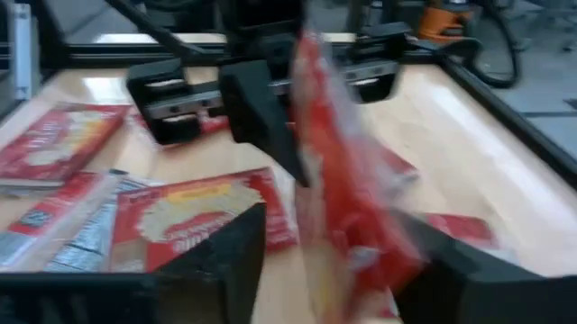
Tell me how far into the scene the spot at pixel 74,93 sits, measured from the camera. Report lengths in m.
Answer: 0.47 m
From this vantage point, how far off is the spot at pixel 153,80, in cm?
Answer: 17 cm
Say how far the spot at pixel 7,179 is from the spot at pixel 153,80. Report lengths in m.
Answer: 0.27 m
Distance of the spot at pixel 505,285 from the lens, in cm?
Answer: 5 cm
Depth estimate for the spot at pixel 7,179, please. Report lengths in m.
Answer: 0.31 m
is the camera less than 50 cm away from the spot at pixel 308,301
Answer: yes
